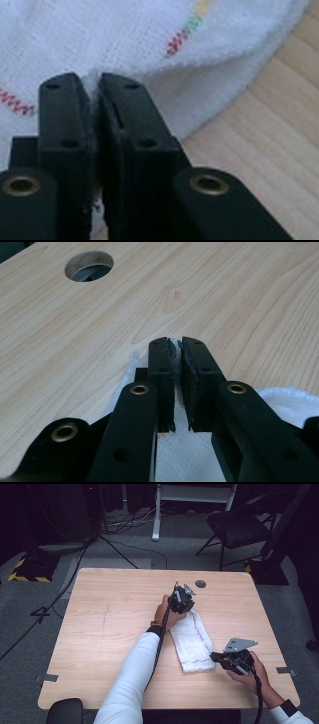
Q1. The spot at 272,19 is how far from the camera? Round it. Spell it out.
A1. eighteen centimetres

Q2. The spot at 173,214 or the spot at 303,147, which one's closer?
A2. the spot at 173,214

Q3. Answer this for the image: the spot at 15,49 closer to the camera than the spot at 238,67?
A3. yep

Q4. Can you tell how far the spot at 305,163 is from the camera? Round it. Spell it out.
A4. sixteen centimetres

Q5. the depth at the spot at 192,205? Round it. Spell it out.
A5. seven centimetres

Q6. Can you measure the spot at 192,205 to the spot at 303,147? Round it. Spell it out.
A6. ten centimetres

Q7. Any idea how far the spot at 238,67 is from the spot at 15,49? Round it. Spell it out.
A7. eight centimetres

